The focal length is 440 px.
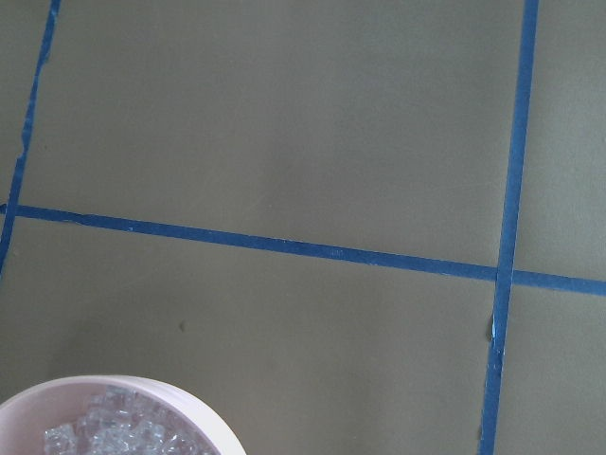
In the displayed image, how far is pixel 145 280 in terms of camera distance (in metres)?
0.35

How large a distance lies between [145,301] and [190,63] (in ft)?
0.66

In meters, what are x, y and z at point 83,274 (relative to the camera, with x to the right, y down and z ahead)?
(-0.181, 0.040, 0.359)

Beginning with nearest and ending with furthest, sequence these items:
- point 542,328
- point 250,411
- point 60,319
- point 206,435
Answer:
point 206,435, point 542,328, point 250,411, point 60,319

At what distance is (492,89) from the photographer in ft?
1.08

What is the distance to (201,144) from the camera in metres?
0.36

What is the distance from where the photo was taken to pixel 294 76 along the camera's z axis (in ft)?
1.16

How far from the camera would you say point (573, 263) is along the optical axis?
0.31m

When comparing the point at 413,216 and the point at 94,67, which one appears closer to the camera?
the point at 413,216

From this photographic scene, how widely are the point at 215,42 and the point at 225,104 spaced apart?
56mm

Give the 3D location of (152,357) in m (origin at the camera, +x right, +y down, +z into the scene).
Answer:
(-0.119, 0.103, 0.344)

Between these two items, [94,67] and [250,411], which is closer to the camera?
[250,411]

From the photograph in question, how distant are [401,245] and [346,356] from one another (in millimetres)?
92

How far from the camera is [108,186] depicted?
0.36 meters

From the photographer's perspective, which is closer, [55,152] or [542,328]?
[542,328]

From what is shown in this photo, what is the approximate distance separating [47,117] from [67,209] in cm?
8.5

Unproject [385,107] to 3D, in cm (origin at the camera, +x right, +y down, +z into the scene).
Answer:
(6.3, -9.2, 33.9)

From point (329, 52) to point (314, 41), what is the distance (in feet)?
0.05

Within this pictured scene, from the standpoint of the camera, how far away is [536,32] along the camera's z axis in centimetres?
32.9

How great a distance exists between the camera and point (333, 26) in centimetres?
35.2

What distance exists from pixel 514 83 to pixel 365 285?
0.615ft

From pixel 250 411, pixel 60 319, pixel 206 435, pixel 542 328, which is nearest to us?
pixel 206 435

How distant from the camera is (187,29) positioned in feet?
1.21
